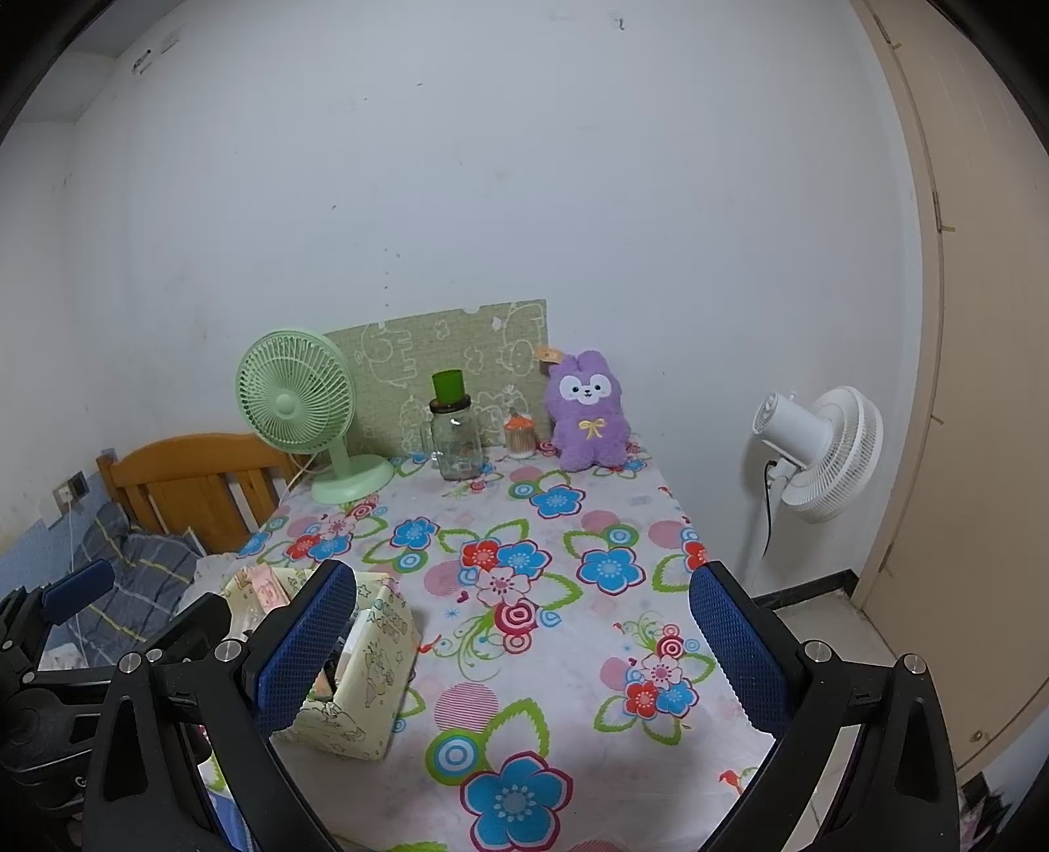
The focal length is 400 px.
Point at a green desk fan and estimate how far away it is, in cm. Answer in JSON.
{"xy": [299, 407], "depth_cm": 56.4}
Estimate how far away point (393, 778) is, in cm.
23.9
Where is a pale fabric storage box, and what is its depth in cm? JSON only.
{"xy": [374, 669], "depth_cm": 27.5}
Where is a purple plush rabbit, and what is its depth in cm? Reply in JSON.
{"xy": [589, 411], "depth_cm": 68.6}
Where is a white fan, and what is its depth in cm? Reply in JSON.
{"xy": [820, 453], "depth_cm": 62.8}
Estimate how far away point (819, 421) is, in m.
0.633
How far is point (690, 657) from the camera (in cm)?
32.7
